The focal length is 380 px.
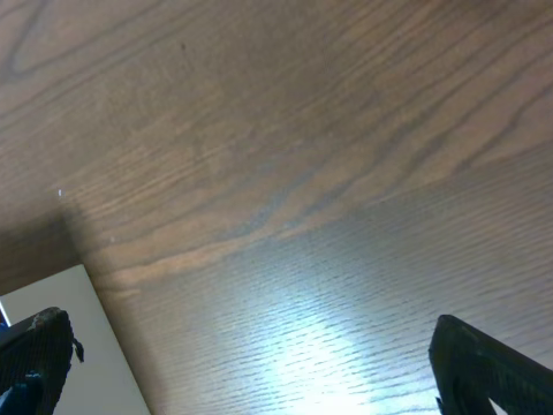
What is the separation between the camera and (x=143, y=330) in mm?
349

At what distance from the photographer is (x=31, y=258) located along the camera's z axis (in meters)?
0.367

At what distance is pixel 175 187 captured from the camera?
320 mm

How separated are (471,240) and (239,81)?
210mm

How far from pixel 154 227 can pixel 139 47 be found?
15.6cm

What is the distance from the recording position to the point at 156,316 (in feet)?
1.127

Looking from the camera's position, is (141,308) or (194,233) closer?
(194,233)

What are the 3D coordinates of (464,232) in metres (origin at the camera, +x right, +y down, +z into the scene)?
(0.133, 0.018, 0.277)

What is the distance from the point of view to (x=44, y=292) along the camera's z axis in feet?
0.985

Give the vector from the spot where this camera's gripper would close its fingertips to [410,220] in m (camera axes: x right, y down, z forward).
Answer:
(0.106, -0.025, 0.189)

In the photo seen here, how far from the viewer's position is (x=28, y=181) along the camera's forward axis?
0.355 metres

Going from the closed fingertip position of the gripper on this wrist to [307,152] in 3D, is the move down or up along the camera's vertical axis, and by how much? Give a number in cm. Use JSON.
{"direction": "up", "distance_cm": 7.7}

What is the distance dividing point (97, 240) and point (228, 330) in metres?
0.152

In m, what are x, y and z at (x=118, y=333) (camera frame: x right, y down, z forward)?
(-0.156, 0.125, 0.356)

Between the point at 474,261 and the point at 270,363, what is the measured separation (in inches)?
7.17

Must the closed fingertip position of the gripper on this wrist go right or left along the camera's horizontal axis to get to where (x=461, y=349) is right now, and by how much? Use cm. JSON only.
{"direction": "right", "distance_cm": 4.8}

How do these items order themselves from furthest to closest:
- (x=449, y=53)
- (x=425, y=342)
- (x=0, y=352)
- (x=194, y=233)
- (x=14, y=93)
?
(x=14, y=93), (x=194, y=233), (x=425, y=342), (x=449, y=53), (x=0, y=352)

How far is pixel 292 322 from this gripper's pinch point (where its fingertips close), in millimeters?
230

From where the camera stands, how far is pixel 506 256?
273 millimetres

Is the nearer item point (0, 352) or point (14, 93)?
point (0, 352)

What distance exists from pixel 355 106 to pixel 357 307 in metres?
0.154

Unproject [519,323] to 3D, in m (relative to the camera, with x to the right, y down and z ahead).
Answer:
(0.171, 0.082, 0.278)

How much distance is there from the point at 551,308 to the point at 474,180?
103 millimetres

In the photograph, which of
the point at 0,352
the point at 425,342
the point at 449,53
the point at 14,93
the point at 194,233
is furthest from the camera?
the point at 14,93

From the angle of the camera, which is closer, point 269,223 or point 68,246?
point 269,223

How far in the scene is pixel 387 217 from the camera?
28.6 centimetres

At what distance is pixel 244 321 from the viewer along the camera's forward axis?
32.4 centimetres
